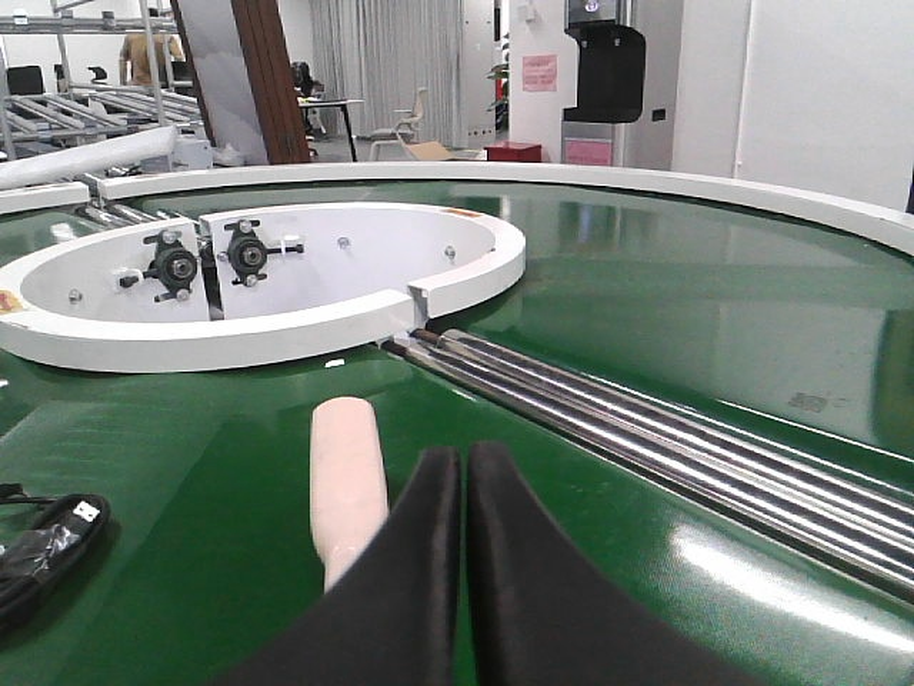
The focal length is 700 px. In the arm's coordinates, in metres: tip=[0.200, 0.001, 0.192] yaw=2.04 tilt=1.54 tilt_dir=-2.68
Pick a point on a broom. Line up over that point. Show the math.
Broom: at (347, 479)
Where the gripper would land: below the image
Gap right in the image ≈ -0.053 m
Gap up in the image ≈ 0.195 m
Image right, in the arm's axes = (cos(yaw), sin(yaw)) = (cos(2.04), sin(2.04)) = (-0.452, 0.892)
Image up, in the arm's axes = (-sin(yaw), cos(yaw)) = (-0.892, -0.452)
Move = gap right * image right + gap up * image up = -0.053 * (-0.452, 0.892) + 0.195 * (-0.892, -0.452) = (-0.150, -0.135) m
Goal = tip + move = (0.200, 0.001) + (-0.150, -0.135) = (0.050, -0.134) m
Length of the move = sqrt((-0.150)^2 + (-0.135)^2) = 0.202 m
Lined up before the move (within 0.02 m)? 0.202 >= 0.02, so no
